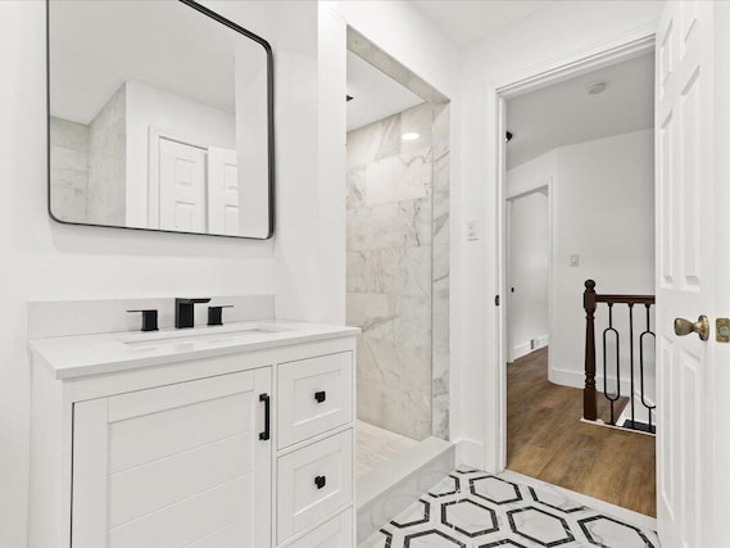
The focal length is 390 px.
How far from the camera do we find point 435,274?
7.97 ft

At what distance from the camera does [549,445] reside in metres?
2.58

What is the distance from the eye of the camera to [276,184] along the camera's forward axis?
1702mm

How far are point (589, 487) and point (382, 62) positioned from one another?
244 centimetres

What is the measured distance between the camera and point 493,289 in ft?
7.41

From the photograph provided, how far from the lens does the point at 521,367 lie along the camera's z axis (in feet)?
16.3

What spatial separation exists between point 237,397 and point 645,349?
4.13m

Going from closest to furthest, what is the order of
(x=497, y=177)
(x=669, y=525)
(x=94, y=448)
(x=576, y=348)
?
1. (x=94, y=448)
2. (x=669, y=525)
3. (x=497, y=177)
4. (x=576, y=348)

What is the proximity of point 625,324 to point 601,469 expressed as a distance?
223 centimetres

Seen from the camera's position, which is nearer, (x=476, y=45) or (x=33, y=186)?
(x=33, y=186)

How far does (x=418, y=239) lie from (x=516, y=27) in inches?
51.7

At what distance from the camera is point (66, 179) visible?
45.8 inches

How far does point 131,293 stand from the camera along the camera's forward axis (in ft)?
4.24

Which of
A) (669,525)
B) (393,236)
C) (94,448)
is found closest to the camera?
(94,448)

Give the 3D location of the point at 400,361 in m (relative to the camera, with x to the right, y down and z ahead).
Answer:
(0.25, 0.61, 2.73)

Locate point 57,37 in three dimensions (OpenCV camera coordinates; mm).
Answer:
(-914, -701, 1155)

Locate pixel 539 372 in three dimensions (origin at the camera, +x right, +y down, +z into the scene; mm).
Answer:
(2058, 1166, 4680)

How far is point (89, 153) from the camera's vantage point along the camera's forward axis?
121 centimetres

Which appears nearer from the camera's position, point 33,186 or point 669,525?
point 33,186

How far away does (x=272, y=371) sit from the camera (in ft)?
3.58

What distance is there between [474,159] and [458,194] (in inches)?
8.6

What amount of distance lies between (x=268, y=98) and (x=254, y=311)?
0.91 meters

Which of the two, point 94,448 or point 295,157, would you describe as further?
point 295,157
